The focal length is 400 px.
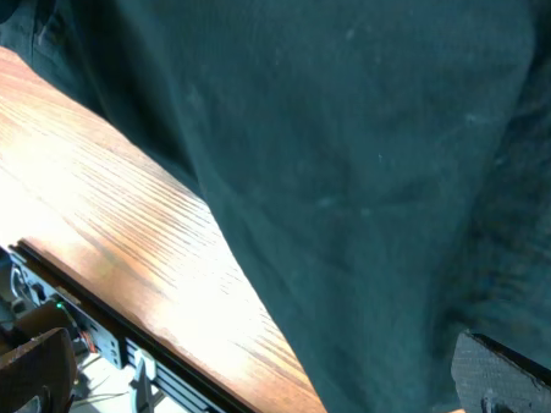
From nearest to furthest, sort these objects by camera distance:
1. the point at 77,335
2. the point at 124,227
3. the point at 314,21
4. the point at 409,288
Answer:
1. the point at 314,21
2. the point at 409,288
3. the point at 124,227
4. the point at 77,335

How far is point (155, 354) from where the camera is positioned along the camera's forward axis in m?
0.45

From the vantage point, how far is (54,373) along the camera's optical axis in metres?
0.09

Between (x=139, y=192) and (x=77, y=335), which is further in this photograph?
(x=77, y=335)

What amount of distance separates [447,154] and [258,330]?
22.8cm

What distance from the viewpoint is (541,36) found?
0.505 ft

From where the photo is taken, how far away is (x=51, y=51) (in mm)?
282

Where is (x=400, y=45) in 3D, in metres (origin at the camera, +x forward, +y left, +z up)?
(0.177, -0.056, 0.072)

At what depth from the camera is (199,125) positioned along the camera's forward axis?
9.67 inches

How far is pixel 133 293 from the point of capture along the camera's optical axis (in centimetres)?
44.4

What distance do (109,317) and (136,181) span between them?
0.22 metres

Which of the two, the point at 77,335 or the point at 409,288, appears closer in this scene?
the point at 409,288

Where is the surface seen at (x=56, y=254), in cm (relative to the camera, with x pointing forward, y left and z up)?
(51.8, 28.9, -6.4)

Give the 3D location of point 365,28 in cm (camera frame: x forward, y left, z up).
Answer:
(18.2, -4.2, 8.2)

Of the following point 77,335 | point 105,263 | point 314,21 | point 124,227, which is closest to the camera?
point 314,21

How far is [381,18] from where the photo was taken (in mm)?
177

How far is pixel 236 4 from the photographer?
0.694 ft

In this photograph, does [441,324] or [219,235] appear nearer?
[441,324]

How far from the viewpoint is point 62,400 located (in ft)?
0.29

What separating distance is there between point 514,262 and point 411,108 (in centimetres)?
9.2

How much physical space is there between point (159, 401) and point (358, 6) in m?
0.49

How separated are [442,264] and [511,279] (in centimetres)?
3.3

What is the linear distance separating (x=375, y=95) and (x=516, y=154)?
0.225 ft
